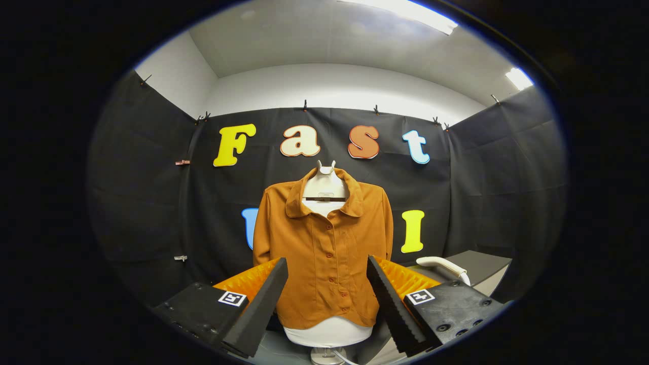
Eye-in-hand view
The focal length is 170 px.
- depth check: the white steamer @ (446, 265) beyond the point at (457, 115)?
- No.
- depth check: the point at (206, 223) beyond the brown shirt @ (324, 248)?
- Yes.
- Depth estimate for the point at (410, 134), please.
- 103.4 cm.
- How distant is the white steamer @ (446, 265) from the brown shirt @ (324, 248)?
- 43.8 cm.
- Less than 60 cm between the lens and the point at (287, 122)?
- No.
